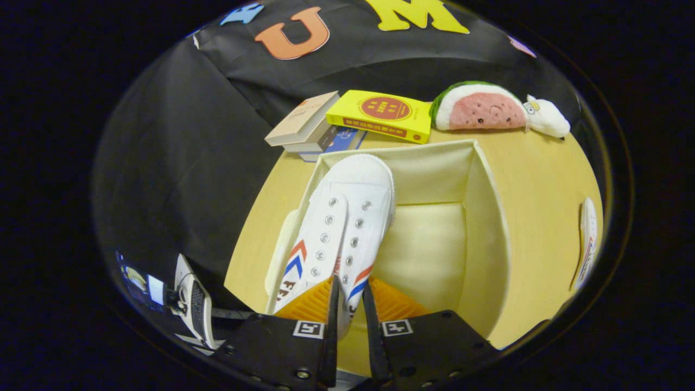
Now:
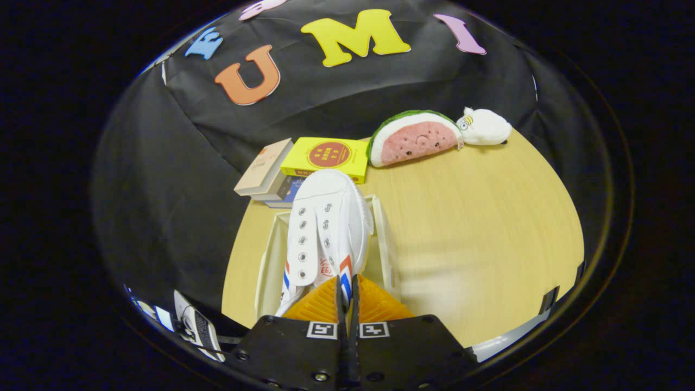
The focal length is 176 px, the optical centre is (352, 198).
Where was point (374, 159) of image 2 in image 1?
[441, 120]
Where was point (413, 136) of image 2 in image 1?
[487, 104]
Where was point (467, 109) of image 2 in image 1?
[530, 97]
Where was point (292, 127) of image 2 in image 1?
[339, 83]
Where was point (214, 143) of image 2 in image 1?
[247, 97]
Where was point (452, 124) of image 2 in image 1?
[521, 104]
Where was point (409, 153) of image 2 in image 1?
[481, 121]
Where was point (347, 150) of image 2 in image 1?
[406, 107]
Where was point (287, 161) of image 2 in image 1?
[334, 109]
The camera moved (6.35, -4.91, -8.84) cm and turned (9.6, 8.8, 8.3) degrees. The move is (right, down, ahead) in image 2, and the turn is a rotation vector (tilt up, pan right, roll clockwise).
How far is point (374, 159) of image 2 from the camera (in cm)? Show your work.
Same point in image 1: (441, 120)
Lens distortion: too large to triangulate
Depth ≈ 49.3 cm
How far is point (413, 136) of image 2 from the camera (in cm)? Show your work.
Same point in image 1: (487, 104)
Lens distortion: too large to triangulate
Depth ≈ 42.0 cm
